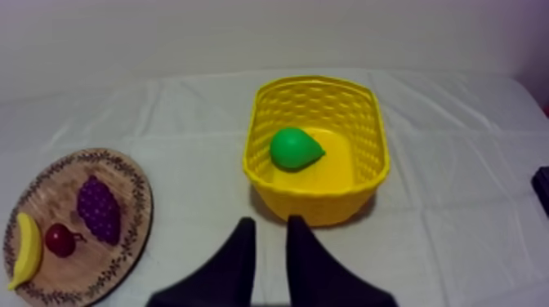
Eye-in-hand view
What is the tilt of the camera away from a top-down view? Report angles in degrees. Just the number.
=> 40
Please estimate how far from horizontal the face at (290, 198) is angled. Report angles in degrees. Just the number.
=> 83
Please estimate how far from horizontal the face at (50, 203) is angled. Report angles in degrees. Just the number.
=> 1
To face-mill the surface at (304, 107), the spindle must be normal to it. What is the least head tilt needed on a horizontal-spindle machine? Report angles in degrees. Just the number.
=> 5
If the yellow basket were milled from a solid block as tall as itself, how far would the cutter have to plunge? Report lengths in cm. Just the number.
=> 10.3
